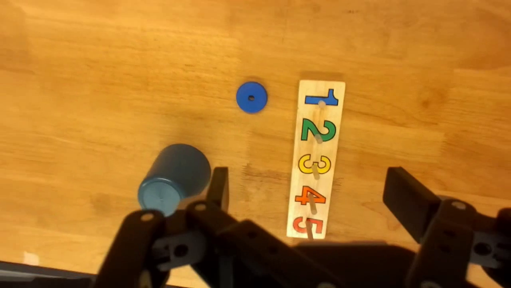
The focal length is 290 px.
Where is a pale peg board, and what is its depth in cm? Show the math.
Location: (315, 149)
Edge pixels: (308, 238), (322, 80)
Apparent size = √((322 - 308)² + (238 - 80)²) = 159 px
True size ≈ 22.0 cm
Depth = focal length × true size / apparent size = 290 × 22.0 / 159 = 40.1 cm
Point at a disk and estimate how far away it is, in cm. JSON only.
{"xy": [251, 106], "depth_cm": 36.7}
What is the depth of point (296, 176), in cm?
39.2
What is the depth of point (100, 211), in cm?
43.7
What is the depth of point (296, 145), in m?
0.38
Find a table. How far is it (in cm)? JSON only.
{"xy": [119, 80], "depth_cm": 37.3}
